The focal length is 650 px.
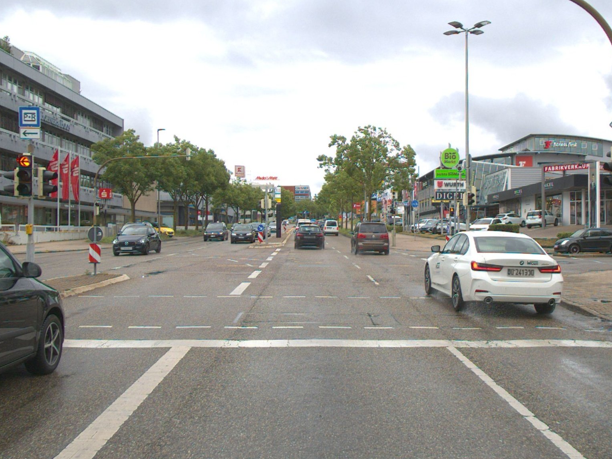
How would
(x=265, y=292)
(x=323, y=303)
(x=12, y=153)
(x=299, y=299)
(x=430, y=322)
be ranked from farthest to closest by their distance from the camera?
(x=12, y=153) > (x=265, y=292) > (x=299, y=299) > (x=323, y=303) > (x=430, y=322)

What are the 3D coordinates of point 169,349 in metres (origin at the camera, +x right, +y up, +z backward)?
(-1.62, -1.36, -7.75)

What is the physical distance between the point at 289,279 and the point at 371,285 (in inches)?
95.3

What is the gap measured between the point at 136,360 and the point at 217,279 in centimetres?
1015

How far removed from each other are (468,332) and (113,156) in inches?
2082

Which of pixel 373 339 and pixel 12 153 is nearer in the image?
pixel 373 339

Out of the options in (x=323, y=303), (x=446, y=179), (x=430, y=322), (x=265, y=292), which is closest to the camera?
(x=430, y=322)

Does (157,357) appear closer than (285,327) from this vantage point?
Yes

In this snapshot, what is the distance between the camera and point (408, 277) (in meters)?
18.4

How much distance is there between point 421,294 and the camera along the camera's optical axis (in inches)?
551

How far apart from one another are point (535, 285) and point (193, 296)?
6.67 meters

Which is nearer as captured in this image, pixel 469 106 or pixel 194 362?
pixel 194 362

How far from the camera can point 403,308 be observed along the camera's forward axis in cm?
1181

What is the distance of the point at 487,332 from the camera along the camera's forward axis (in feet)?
29.9

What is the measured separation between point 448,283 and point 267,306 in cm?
369

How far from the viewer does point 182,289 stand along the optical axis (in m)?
14.5

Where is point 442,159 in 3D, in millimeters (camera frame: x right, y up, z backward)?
(13085, 6316, -61212)

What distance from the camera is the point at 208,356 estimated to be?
24.1ft

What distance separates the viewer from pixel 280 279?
682 inches

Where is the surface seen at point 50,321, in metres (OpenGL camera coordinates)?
(-2.51, -0.86, -6.44)

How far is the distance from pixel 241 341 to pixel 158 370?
1740mm

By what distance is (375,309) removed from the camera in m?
11.4

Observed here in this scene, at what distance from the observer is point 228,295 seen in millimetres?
13447
